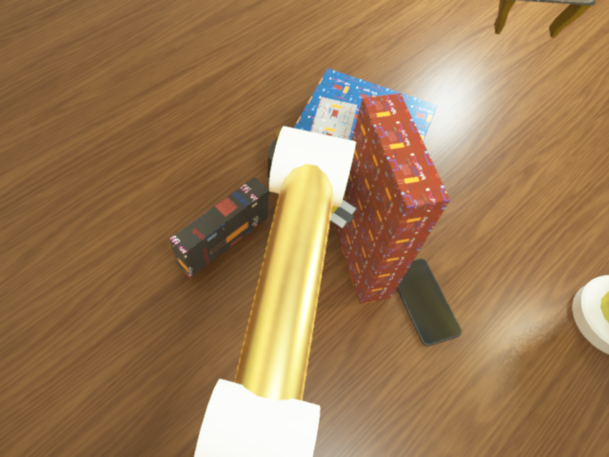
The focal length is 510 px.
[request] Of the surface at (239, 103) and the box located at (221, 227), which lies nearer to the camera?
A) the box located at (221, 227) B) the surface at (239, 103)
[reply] A) the box located at (221, 227)
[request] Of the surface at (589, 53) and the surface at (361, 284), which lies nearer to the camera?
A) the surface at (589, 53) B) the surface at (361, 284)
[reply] B) the surface at (361, 284)
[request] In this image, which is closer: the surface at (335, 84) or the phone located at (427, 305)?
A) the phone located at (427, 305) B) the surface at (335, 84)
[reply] A) the phone located at (427, 305)
